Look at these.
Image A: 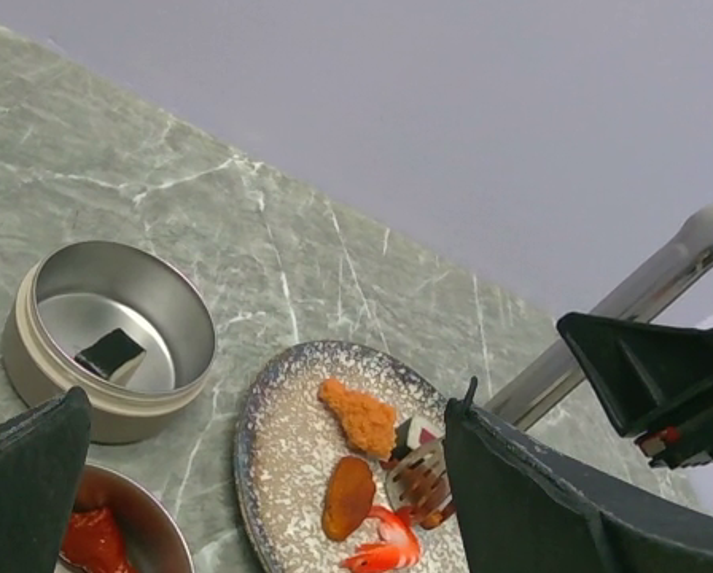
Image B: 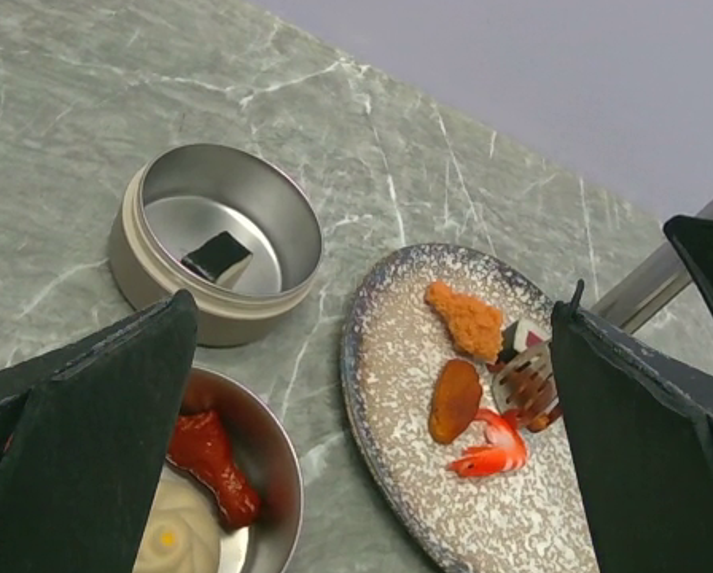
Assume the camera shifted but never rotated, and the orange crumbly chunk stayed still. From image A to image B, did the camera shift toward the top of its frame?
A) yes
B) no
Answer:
B)
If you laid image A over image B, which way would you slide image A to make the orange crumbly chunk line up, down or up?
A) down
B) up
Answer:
B)
